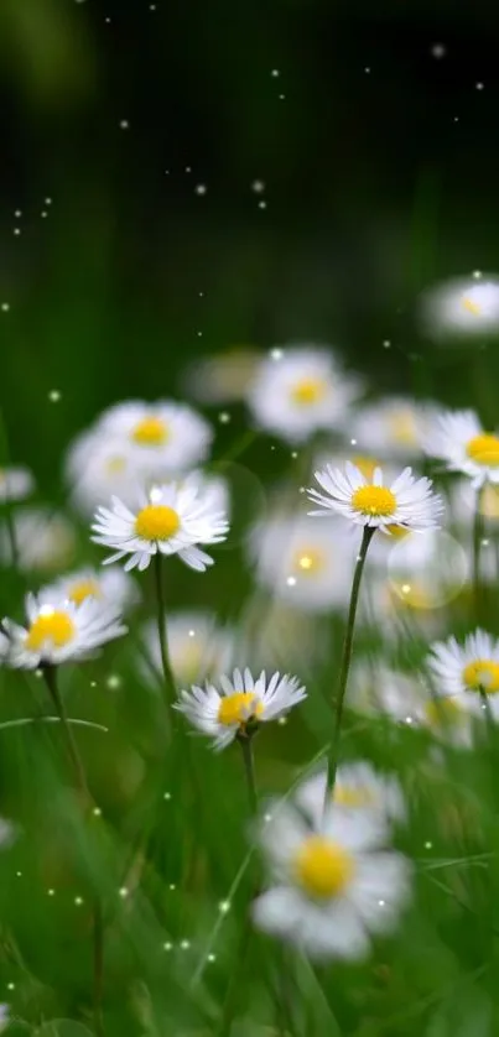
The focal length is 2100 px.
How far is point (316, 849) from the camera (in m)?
0.31
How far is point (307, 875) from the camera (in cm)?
30.3
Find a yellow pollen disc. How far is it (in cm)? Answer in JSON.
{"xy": [323, 866], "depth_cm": 30.3}
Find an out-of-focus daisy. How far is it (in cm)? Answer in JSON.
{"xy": [329, 885], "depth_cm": 30.0}
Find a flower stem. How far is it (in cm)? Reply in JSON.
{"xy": [347, 660], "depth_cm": 32.6}
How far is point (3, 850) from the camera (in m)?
0.42
